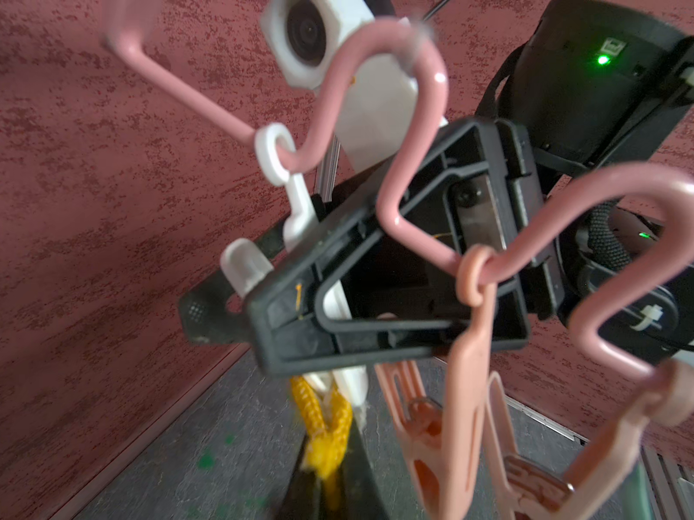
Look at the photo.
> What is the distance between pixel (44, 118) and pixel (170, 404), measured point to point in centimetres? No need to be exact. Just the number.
42
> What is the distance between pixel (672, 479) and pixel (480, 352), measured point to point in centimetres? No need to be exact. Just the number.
80
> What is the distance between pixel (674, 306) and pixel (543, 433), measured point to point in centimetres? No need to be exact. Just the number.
57
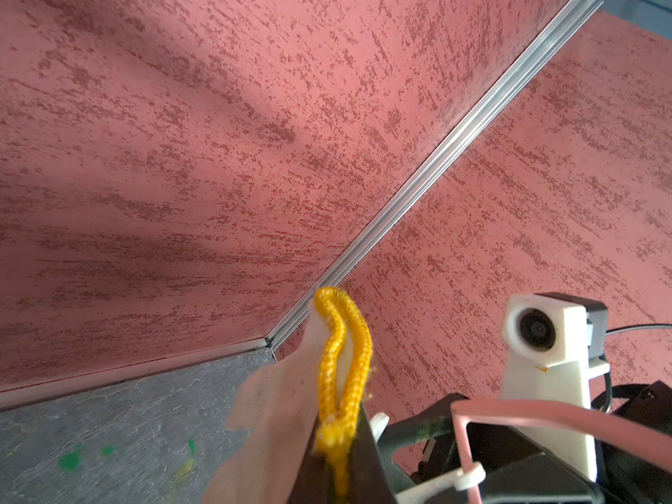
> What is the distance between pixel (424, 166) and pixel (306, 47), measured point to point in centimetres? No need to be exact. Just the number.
39
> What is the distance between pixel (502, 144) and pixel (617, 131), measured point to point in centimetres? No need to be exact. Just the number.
16
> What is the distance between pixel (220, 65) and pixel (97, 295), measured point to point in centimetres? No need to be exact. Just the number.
29
